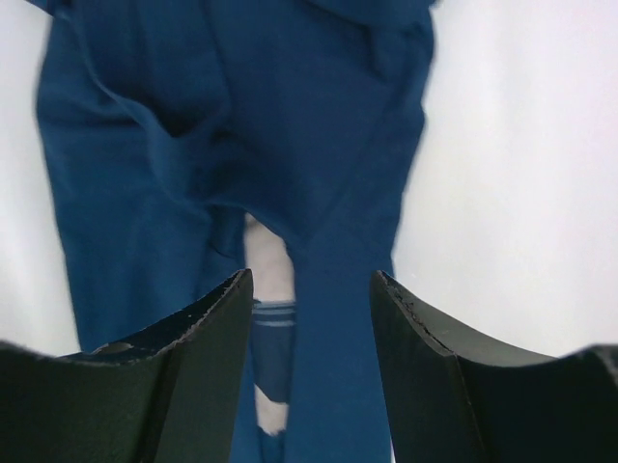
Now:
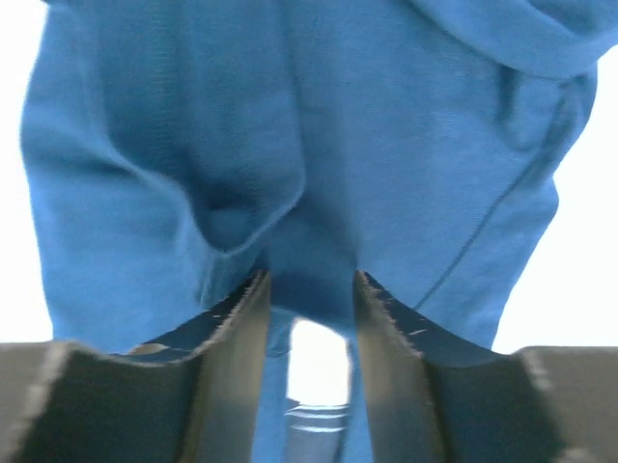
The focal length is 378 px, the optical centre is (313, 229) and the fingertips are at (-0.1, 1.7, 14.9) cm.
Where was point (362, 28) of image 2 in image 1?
[258, 9]
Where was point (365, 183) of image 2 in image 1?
[277, 114]
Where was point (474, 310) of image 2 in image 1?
[373, 204]
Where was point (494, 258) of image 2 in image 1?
[383, 165]
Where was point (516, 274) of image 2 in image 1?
[402, 176]
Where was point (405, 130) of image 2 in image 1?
[299, 74]
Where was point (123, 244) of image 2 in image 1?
[114, 176]
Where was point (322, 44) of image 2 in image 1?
[233, 19]
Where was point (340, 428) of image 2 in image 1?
[291, 323]
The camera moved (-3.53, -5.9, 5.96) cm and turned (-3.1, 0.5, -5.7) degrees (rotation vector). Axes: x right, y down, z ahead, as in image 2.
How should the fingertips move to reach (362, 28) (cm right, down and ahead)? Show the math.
Same point in image 1: (258, 9)
Lens distortion: small
Corrected for the turn = (258, 9) rotated by (3.1, -0.5, 5.7) degrees = (277, -24)
Disparity in x = 277 - 362 = -85 px
Pixels from centre = 277 - 313 = -36 px
Depth = (focal length × move right - pixels from centre × move ahead) / disparity = (378 × (-3.53) - (-36) × 5.96) / (-85) = (-1334.34 - (-214.56)) / (-85) = -1119.78 / (-85) = 13.2 cm
Right of the camera = (x - centre x) × depth / focal length = (362 - 313) × 13.2 / 378 = 1.7 cm
Down from the camera = (y - centre y) × depth / focal length = (28 - 229) × 13.2 / 378 = -7.0 cm
Offset = (right, down, depth) - fingertips = (1.7, -7.0, 13.2) - (-0.1, 1.7, 14.9) = (1.8, -8.7, -1.7) cm
If I closed now, would that point be between the fingertips? no
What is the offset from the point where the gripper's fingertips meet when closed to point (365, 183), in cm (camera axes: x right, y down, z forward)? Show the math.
Same point in image 1: (277, 114)
Lens distortion: small
Corrected for the turn = (277, 114) rotated by (3.1, -0.5, 5.7) degrees = (286, 88)
Disparity in y = 88 - 183 = -95 px
Pixels from centre = 88 - 229 = -141 px
Depth = (focal length × move down - pixels from centre × move ahead) / disparity = (378 × (-5.9) - (-141) × 5.96) / (-95) = (-2230.2 - (-840.36)) / (-95) = -1389.84 / (-95) = 14.6 cm
Right of the camera = (x - centre x) × depth / focal length = (365 - 313) × 14.6 / 378 = 2.0 cm
Down from the camera = (y - centre y) × depth / focal length = (183 - 229) × 14.6 / 378 = -1.8 cm
Offset = (right, down, depth) - fingertips = (2.0, -1.8, 14.6) - (-0.1, 1.7, 14.9) = (2.1, -3.5, -0.3) cm
If I closed now, would that point be between the fingertips? no
